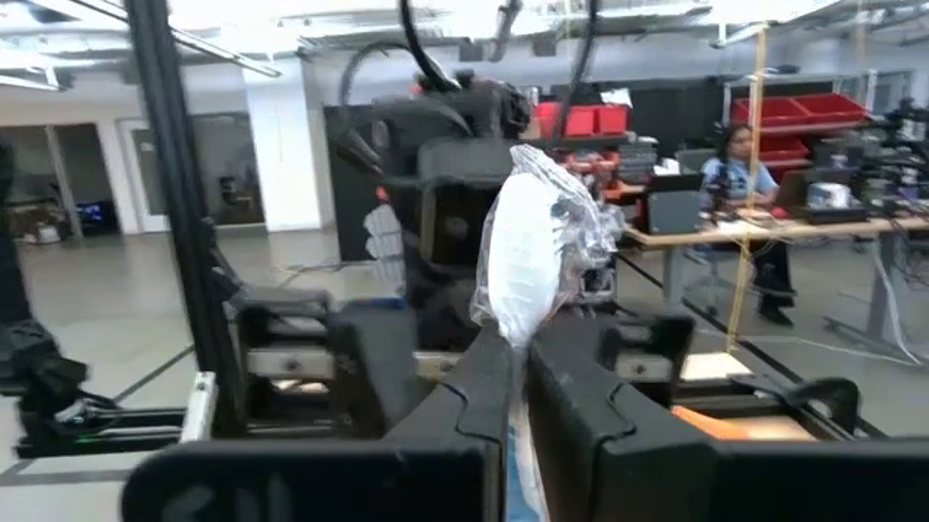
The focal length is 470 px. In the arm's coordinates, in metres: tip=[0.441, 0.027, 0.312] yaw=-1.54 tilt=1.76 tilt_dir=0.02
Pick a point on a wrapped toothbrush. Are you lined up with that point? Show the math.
Wrapped toothbrush: pixel (530, 247)
Where the gripper would land, going straight down: (511, 342)
Error right in the image ≈ 0.005 m
Error up in the image ≈ 0.002 m
Image right, in the arm's axes = (cos(yaw), sin(yaw)) = (cos(-1.54), sin(-1.54)) = (0.031, -1.000)
Image up, in the arm's axes = (-sin(yaw), cos(yaw)) = (1.000, 0.031)
Move = error right × image right + error up × image up = 0.005 × (0.031, -1.000) + 0.002 × (1.000, 0.031) = (0.002, -0.005) m
Goal = tip + move = (0.441, 0.027) + (0.002, -0.005) = (0.443, 0.022) m
Distance to move = √(0.002² + (-0.005)²) = 0.005 m
Lined up (within 0.02 m)? 0.005 < 0.02, so yes
